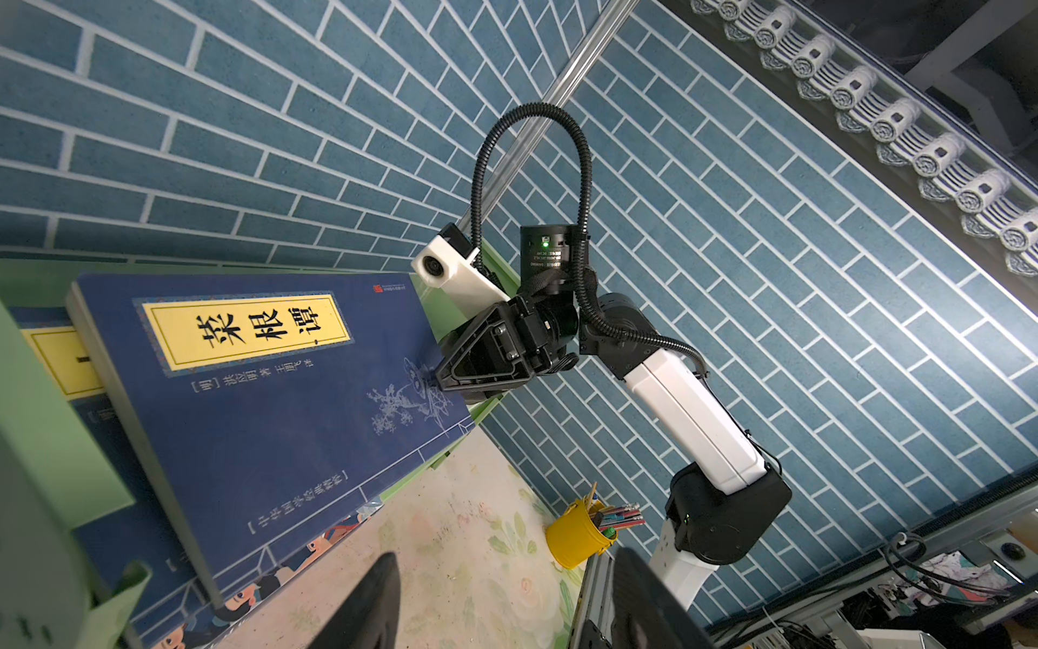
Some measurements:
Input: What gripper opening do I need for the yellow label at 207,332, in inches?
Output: roughly 1.3in
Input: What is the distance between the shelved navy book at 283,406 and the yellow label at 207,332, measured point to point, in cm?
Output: Around 4.7cm.
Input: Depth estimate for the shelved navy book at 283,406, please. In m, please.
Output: It's roughly 0.191m from the lens.
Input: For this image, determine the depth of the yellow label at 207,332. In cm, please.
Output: 17.5cm.
